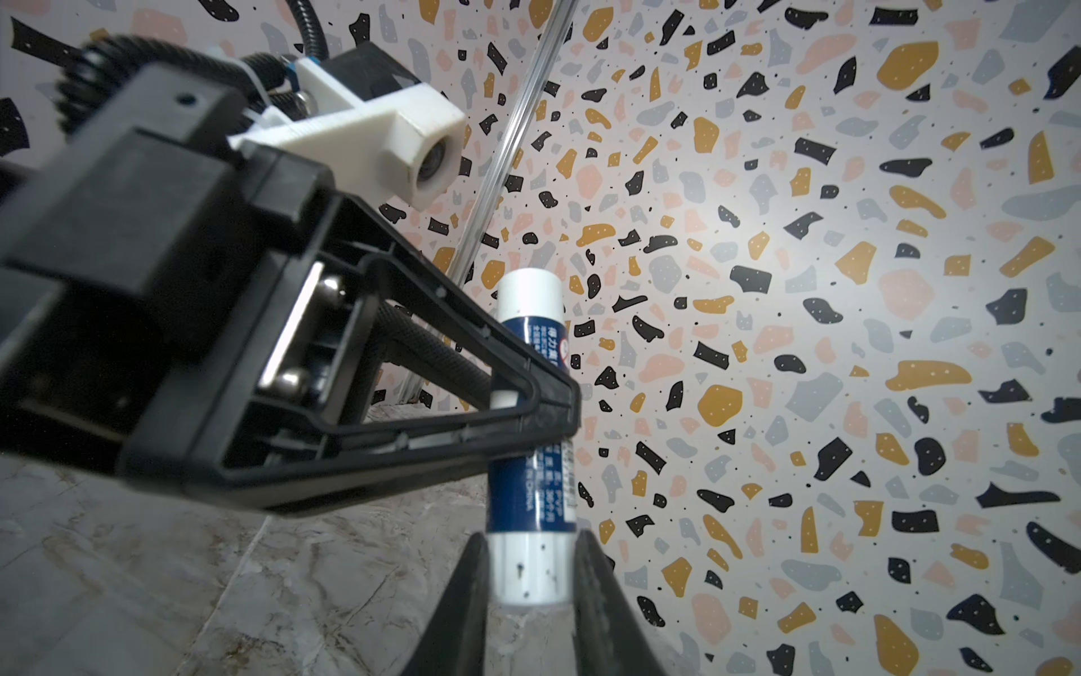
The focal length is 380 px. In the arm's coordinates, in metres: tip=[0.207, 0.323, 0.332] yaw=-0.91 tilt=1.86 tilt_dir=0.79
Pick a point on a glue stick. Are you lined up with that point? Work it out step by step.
Glue stick: at (530, 492)
Where the gripper would land if it went straight down: (527, 551)
Gap right in the picture ≈ -0.004 m
Gap up in the picture ≈ 0.004 m
Picture right, in the arm's axes = (cos(yaw), sin(yaw)) = (cos(-0.91), sin(-0.91)) = (0.614, -0.790)
Picture up, in the arm's axes = (-sin(yaw), cos(yaw)) = (0.790, 0.614)
Move = gap right × picture right + gap up × picture up = -0.004 × (0.614, -0.790) + 0.004 × (0.790, 0.614) = (0.001, 0.006) m
Goal = tip + move = (0.207, 0.323) + (0.001, 0.006) = (0.208, 0.329) m
Length of the move = √(0.001² + 0.006²) = 0.006 m
Lined up (within 0.02 m)? 0.006 < 0.02, so yes
